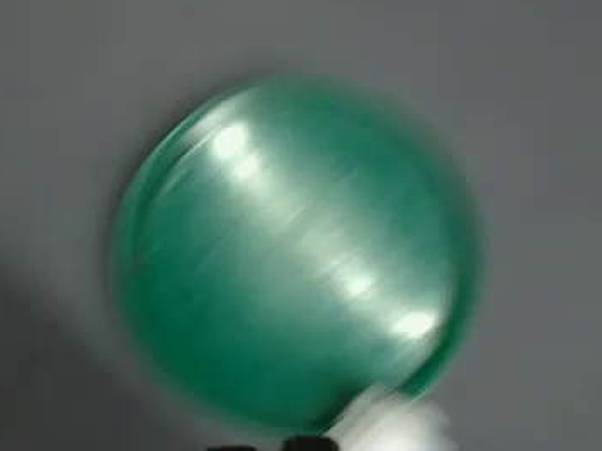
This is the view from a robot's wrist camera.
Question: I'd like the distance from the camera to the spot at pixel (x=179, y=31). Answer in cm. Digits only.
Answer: 24.1

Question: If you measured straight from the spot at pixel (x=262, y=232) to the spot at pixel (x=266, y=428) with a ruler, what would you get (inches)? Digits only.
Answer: 1.9

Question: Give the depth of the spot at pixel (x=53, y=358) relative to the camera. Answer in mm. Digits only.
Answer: 239

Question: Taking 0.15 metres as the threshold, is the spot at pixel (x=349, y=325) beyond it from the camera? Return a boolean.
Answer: True

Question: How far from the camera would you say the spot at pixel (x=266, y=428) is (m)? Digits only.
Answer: 0.252

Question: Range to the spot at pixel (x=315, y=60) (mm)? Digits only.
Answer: 249

